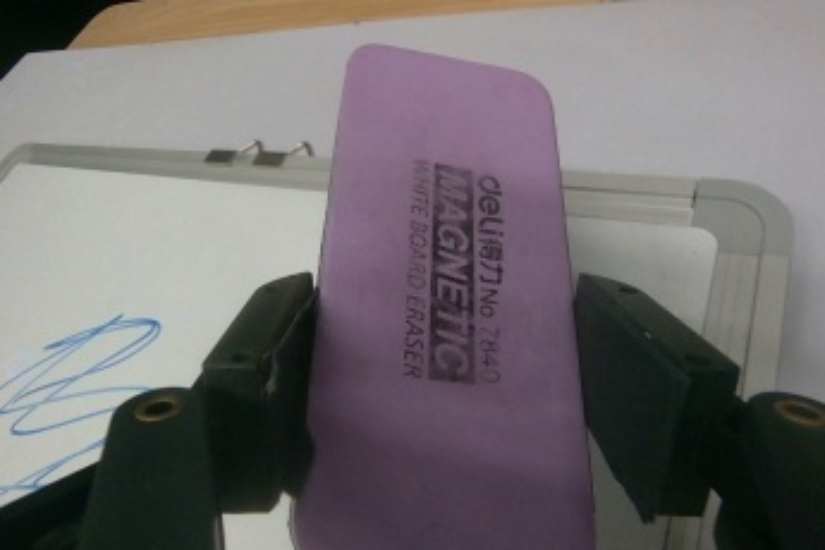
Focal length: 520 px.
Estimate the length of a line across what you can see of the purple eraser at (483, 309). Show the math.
Physical size: about 4.5 cm
Edge pixels: (319, 309), (572, 309)
Size in the image = 572 - 319 = 253 px
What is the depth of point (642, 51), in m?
0.213
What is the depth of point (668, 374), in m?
0.069
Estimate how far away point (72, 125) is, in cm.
38.2
